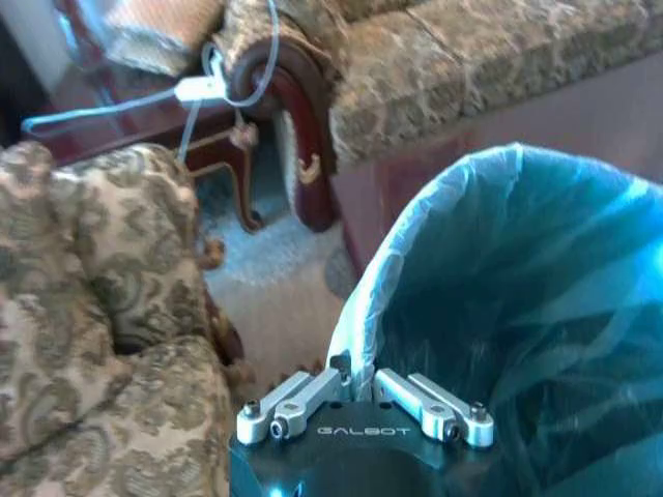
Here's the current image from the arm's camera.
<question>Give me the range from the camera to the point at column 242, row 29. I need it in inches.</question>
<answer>Around 44.5in.</answer>
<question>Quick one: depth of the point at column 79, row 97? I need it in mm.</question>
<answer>Around 1418mm.</answer>
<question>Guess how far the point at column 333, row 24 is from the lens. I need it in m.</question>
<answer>Around 1.270m.</answer>
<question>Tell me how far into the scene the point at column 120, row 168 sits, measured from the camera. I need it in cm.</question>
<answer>Around 74.4cm.</answer>
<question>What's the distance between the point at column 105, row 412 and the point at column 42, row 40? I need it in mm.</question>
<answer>Around 1757mm.</answer>
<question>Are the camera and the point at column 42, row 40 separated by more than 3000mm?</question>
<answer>No.</answer>
